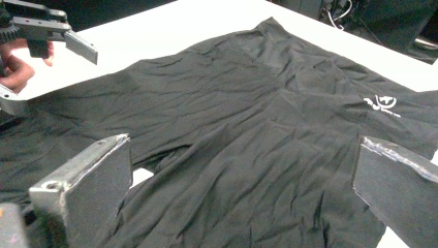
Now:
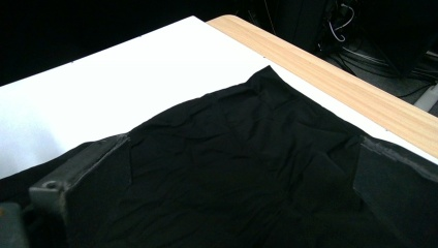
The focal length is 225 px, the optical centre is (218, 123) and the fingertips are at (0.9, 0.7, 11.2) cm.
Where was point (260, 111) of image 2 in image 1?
[266, 44]
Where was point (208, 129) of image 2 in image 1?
[227, 53]
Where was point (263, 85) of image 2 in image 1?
[267, 29]
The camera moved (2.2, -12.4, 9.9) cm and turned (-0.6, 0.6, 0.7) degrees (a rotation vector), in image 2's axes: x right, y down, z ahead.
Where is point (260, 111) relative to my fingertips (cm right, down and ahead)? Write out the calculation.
Match in image 1: (266, 44)
Lens distortion: small
Without the rotation = (266, 44) rotated by (0.6, -0.6, -0.7) degrees = (263, 41)
Parallax in y = 41 - 111 = -70 px
Pixels from centre = 41 - 123 = -82 px
Depth = (focal length * move down - pixels from centre * move ahead) / parallax = (225 * (-12.4) - (-82) * 9.9) / (-70) = (-2790 - (-811.8)) / (-70) = -1978.2 / (-70) = 28.3 cm
Right of the camera = (x - centre x) * depth / focal length = (260 - 218) * 28.3 / 225 = 5.3 cm
Down from the camera = (y - centre y) * depth / focal length = (111 - 123) * 28.3 / 225 = -1.5 cm
Offset = (right, down, depth) - fingertips = (5.3, -1.5, 28.3) - (0.9, 0.7, 11.2) = (4.4, -2.2, 17.1) cm
Between the fingers? no
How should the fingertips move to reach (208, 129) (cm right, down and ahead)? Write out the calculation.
Match in image 1: (227, 53)
Lens distortion: small
Without the rotation = (227, 53) rotated by (0.6, -0.6, -0.7) degrees = (224, 50)
Parallax in y = 50 - 129 = -79 px
Pixels from centre = 50 - 123 = -73 px
Depth = (focal length * move down - pixels from centre * move ahead) / parallax = (225 * (-12.4) - (-73) * 9.9) / (-79) = (-2790 - (-722.7)) / (-79) = -2067.3 / (-79) = 26.2 cm
Right of the camera = (x - centre x) * depth / focal length = (208 - 218) * 26.2 / 225 = -1.2 cm
Down from the camera = (y - centre y) * depth / focal length = (129 - 123) * 26.2 / 225 = 0.7 cm
Offset = (right, down, depth) - fingertips = (-1.2, 0.7, 26.2) - (0.9, 0.7, 11.2) = (-2.1, 0.0, 15.0) cm
Between the fingers? no
